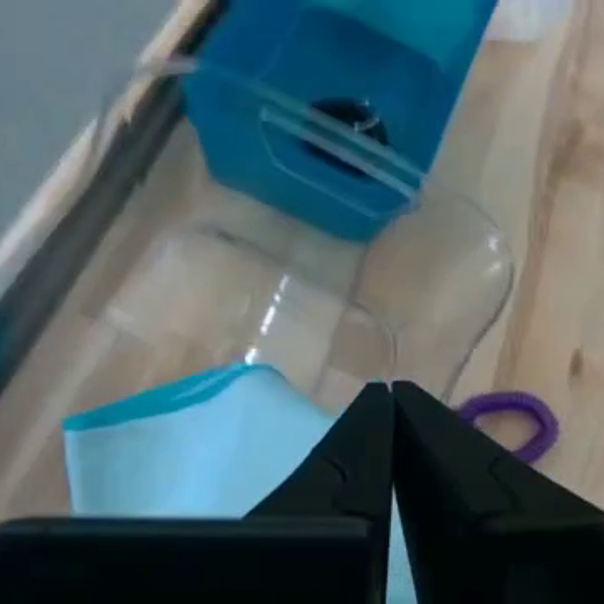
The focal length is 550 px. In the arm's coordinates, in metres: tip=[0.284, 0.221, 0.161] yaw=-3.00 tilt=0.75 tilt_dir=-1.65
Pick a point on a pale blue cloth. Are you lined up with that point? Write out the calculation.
Pale blue cloth: at (188, 450)
Where the gripper would land if lowered vertically: (298, 473)
Error right in the picture ≈ -0.050 m
Error up in the picture ≈ 0.005 m
Picture right, in the arm's axes = (cos(yaw), sin(yaw)) = (cos(-3.00), sin(-3.00)) = (-0.990, -0.141)
Picture up, in the arm's axes = (-sin(yaw), cos(yaw)) = (0.141, -0.990)
Move = error right * picture right + error up * picture up = -0.050 * (-0.990, -0.141) + 0.005 * (0.141, -0.990) = (0.050, 0.002) m
Target = tip + move = (0.284, 0.221) + (0.050, 0.002) = (0.334, 0.223) m
Distance to move = sqrt(0.050^2 + 0.002^2) = 0.050 m
Lined up (within 0.02 m)? 0.050 >= 0.02, so no
